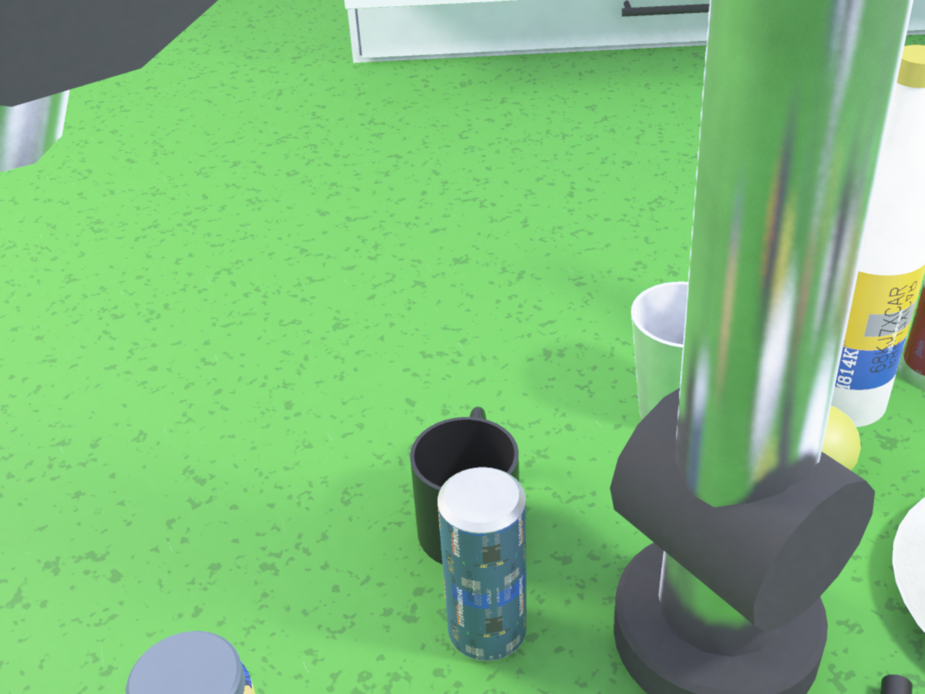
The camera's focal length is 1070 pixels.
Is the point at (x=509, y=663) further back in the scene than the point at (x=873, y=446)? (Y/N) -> N
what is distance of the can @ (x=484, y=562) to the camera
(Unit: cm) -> 63.9
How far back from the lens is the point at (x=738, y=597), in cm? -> 58.1
